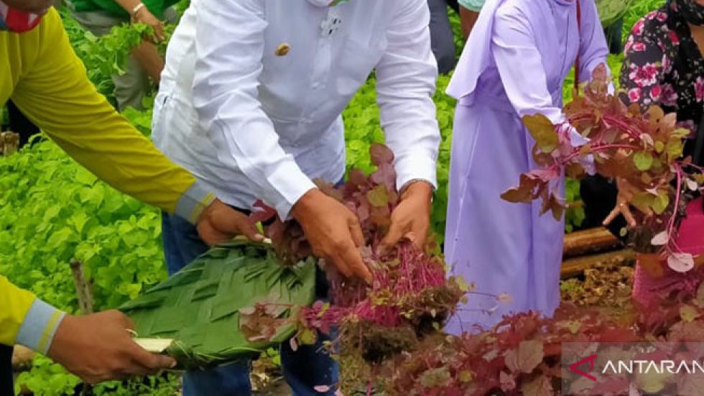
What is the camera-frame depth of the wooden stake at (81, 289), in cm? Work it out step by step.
Opposite edges: (76, 259), (88, 313)
Real span across the line of sight ≈ 18.0 cm
Apparent span = sqrt((88 - 76)^2 + (313 - 259)^2) = 55 px
Focal length ≈ 1040 px
Distance = focal length * real span / apparent span = 1040 * 18.0 / 55 = 340.4 cm
